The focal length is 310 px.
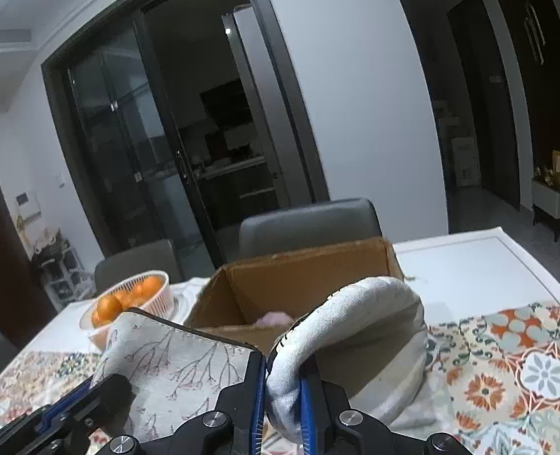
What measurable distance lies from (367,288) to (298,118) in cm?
139.1

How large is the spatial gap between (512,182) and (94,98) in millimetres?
3485

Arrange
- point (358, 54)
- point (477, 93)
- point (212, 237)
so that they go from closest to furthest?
point (358, 54) → point (212, 237) → point (477, 93)

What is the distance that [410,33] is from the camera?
3.709ft

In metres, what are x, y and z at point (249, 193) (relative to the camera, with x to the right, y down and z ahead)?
(-0.351, -0.399, 3.569)

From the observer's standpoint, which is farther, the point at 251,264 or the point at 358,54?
the point at 358,54

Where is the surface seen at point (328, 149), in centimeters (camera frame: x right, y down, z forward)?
(22.6, -37.6, 141.8)

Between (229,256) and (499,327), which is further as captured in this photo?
(229,256)

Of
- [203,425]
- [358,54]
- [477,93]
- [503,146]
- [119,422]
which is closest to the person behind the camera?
[203,425]

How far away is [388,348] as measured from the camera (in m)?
0.14

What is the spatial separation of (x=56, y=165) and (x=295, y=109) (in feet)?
5.45

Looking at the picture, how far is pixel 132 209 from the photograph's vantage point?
1876mm

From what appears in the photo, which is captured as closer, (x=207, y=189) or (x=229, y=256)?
(x=229, y=256)

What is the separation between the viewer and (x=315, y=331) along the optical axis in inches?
4.12

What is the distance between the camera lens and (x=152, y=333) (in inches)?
6.49

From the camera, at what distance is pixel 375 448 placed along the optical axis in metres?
0.06

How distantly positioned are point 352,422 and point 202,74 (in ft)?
12.94

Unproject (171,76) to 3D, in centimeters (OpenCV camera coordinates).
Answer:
(-135.1, -198.2, 340.0)

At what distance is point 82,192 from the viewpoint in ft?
5.80

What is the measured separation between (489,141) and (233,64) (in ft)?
9.75

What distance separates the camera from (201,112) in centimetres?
355.3

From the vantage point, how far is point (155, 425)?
0.12 meters

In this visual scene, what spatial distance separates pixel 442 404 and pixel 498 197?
3247 mm
